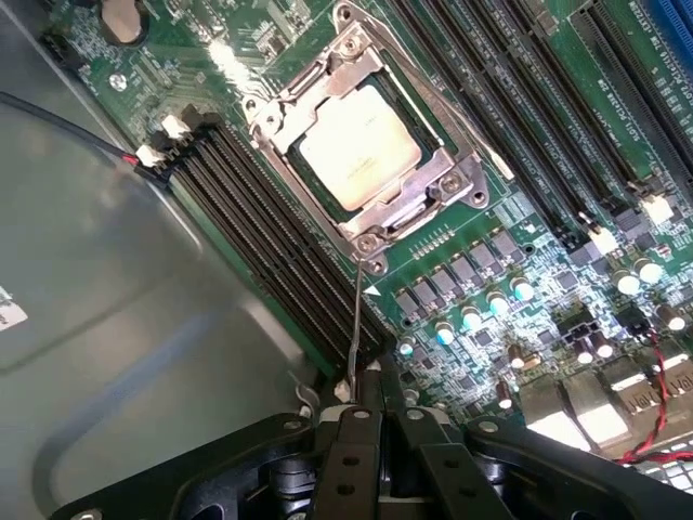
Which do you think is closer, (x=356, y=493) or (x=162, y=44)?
(x=356, y=493)

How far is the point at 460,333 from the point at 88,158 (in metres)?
0.190

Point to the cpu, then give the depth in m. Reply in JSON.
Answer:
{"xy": [357, 146], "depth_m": 0.182}

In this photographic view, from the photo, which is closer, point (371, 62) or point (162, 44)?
point (371, 62)

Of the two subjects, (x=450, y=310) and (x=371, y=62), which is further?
(x=450, y=310)

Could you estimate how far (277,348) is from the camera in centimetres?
22.6

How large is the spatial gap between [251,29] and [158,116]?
0.207 ft

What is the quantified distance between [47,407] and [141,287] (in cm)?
6.1

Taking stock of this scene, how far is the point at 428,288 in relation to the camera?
0.196 metres

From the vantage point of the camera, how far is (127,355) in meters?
0.152

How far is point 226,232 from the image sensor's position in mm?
215

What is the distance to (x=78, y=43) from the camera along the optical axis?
20.4 centimetres

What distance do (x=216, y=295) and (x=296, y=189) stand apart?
65 mm

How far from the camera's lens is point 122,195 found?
0.633ft

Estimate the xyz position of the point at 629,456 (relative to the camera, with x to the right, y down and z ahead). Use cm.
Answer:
(11.4, 7.7, 16.9)

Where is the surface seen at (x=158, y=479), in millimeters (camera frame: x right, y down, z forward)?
(-36, 41, 80)

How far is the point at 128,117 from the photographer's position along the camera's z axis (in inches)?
8.29

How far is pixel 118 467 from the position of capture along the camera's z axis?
0.129m
